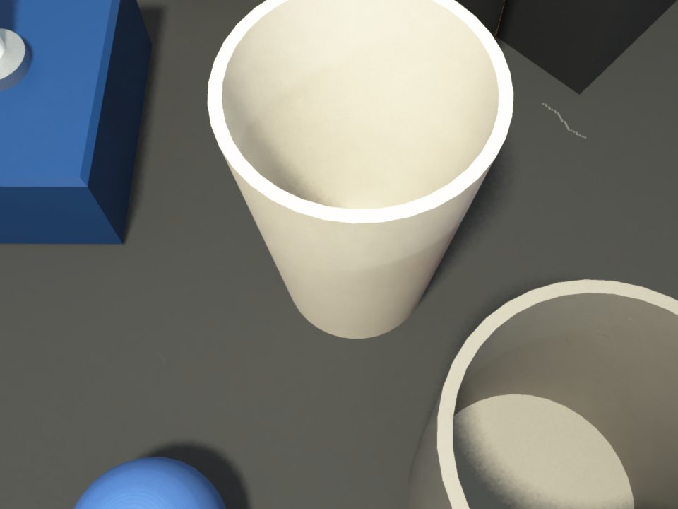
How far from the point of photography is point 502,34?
0.970 ft

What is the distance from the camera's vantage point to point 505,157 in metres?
0.275

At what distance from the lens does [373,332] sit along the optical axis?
24.2 centimetres

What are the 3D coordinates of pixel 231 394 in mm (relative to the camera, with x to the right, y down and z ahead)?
(-34, 44, 239)

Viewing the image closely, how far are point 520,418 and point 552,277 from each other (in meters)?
0.051

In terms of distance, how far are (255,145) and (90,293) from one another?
95mm

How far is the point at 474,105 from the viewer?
0.183 metres

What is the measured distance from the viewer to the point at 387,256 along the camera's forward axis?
0.568ft

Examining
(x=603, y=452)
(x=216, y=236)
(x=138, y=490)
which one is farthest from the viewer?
(x=216, y=236)

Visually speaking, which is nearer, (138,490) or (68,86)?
(138,490)

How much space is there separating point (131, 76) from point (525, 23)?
5.71 inches

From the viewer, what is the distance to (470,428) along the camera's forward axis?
23.0 centimetres

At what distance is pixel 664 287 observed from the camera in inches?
9.96

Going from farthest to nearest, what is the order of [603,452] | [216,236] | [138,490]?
[216,236] → [603,452] → [138,490]

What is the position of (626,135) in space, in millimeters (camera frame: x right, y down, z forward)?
(105, -44, 279)

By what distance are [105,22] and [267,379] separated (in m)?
0.128

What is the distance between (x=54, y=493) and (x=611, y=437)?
16.6 centimetres

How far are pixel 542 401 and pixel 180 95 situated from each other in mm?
171

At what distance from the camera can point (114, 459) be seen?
23.1 centimetres

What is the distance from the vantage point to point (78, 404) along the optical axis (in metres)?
0.239

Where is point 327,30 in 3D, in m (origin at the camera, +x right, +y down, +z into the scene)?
(-0.003, -0.056, 0.190)

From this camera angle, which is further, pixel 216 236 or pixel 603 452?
pixel 216 236
